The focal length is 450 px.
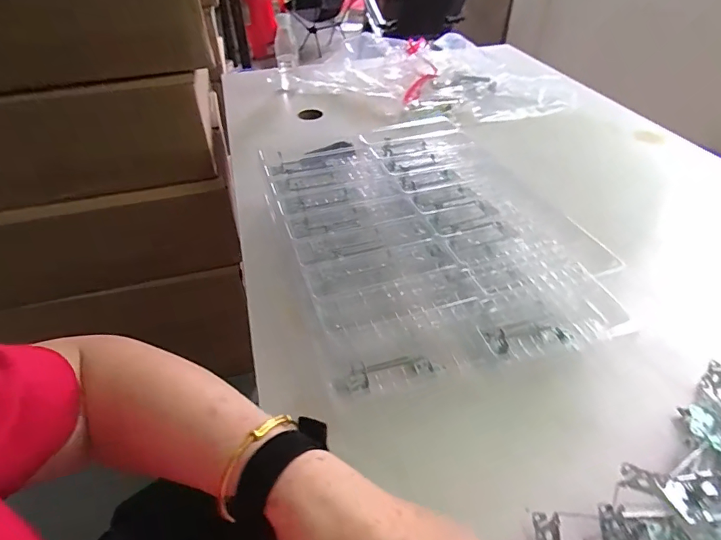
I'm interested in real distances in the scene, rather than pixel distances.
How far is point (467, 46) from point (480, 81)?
0.183 metres

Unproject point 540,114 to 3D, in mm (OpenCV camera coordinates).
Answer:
(392, -340, 985)

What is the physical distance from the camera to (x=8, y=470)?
0.792 feet

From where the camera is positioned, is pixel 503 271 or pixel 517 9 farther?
pixel 517 9

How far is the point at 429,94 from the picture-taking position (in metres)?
1.073

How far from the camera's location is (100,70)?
743mm

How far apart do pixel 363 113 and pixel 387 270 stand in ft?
1.939

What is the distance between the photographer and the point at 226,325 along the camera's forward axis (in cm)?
114.5

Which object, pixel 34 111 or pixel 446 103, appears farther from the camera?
pixel 446 103

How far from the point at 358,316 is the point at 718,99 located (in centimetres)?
137.2

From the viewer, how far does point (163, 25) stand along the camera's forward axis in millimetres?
661

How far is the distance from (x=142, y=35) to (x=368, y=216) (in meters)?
0.432

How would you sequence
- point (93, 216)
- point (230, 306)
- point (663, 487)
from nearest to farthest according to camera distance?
point (663, 487) → point (93, 216) → point (230, 306)

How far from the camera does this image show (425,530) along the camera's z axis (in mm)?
232

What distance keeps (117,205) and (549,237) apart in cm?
83.3

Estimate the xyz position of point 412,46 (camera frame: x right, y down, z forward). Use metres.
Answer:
(0.136, -0.593, 1.186)

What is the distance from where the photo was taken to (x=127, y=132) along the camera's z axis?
819 millimetres

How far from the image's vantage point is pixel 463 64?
1.174 metres

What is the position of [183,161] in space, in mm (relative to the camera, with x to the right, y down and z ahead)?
(-362, -222, 906)

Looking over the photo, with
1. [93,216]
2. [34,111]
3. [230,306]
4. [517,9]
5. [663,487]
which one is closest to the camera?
[663,487]

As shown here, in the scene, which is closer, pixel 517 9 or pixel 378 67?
pixel 378 67

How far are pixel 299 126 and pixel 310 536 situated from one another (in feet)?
2.881

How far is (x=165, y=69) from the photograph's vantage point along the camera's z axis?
81.1 cm
